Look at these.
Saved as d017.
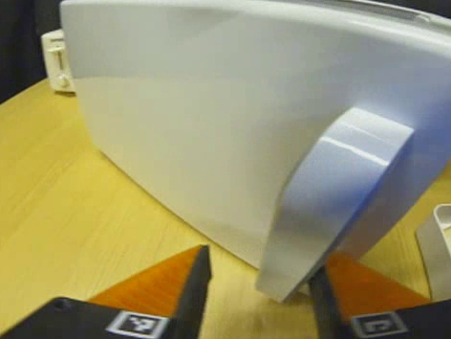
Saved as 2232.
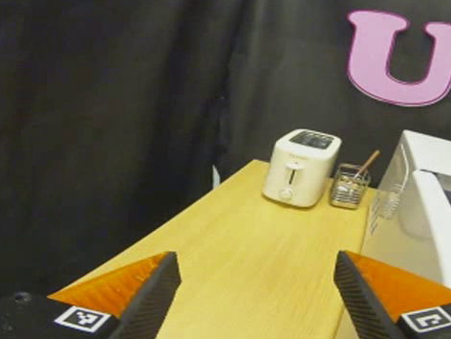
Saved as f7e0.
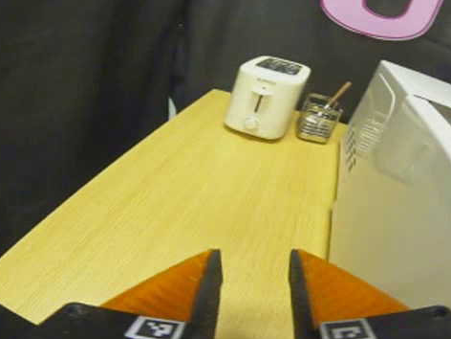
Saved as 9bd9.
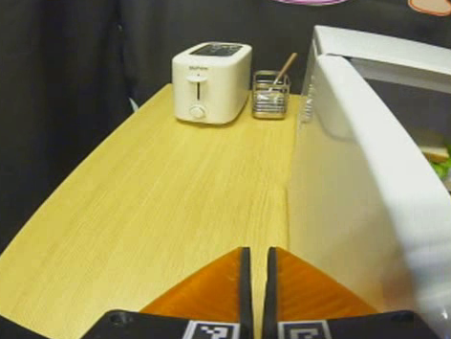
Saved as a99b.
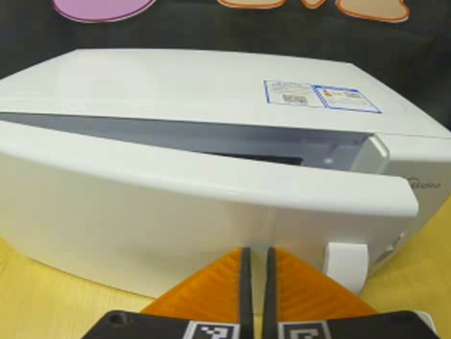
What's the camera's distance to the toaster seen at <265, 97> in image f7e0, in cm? 54.1 cm
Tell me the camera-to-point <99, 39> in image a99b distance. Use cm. 52.5 cm
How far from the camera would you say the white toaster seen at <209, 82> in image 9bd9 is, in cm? 52.5 cm
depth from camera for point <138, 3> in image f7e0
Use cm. 53.2 cm
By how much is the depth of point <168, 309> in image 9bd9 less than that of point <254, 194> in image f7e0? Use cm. 36.8 cm
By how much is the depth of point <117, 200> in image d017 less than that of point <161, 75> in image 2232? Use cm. 29.4 cm
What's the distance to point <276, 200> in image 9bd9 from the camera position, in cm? 42.7 cm
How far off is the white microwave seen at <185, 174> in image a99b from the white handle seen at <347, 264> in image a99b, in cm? 9.2 cm
